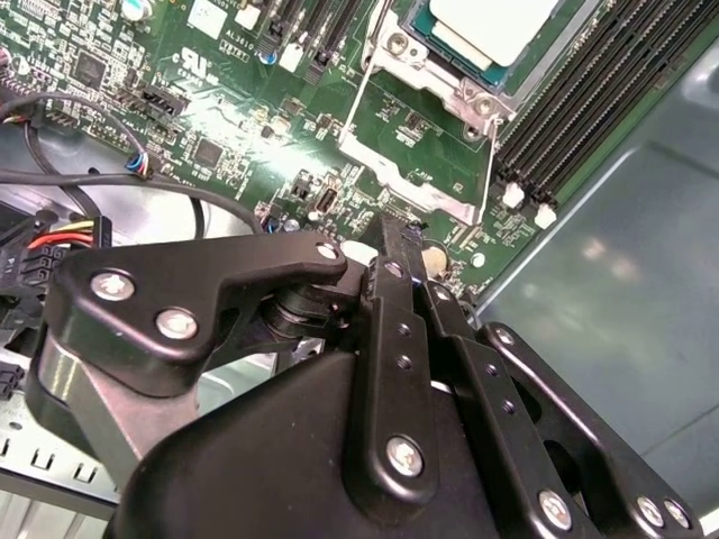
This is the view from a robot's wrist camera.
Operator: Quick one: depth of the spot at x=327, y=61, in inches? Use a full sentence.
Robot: The spot at x=327, y=61 has a depth from the camera of 7.1 inches.
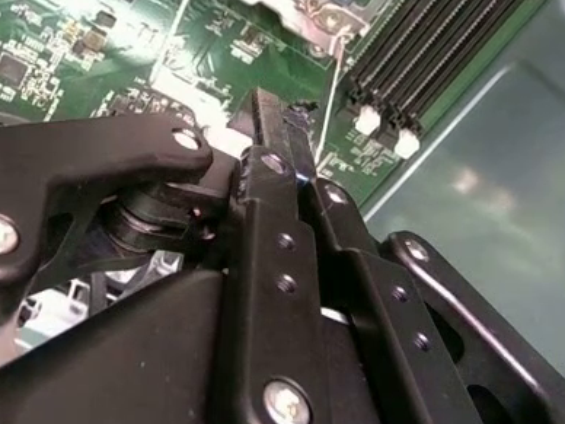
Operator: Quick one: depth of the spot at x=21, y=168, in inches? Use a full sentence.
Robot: The spot at x=21, y=168 has a depth from the camera of 3.1 inches.
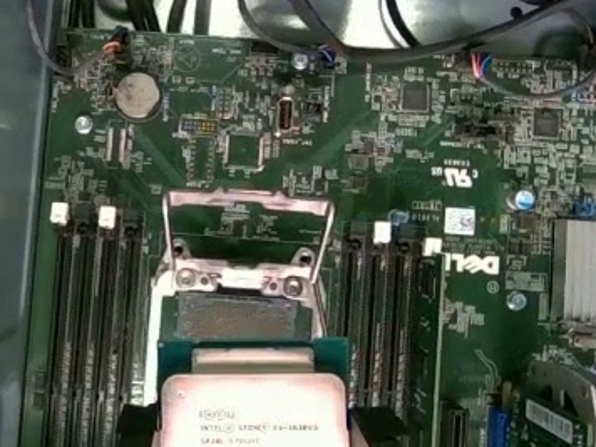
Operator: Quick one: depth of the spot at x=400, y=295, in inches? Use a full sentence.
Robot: The spot at x=400, y=295 has a depth from the camera of 11.6 inches.
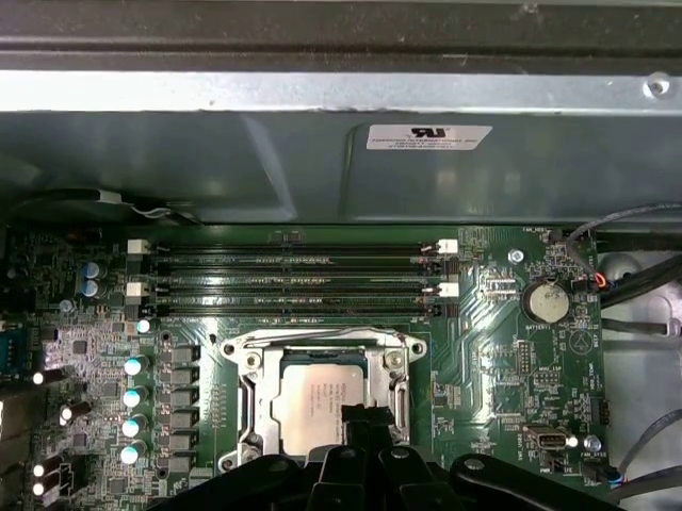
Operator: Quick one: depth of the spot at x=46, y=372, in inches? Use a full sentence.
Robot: The spot at x=46, y=372 has a depth from the camera of 7.9 inches.
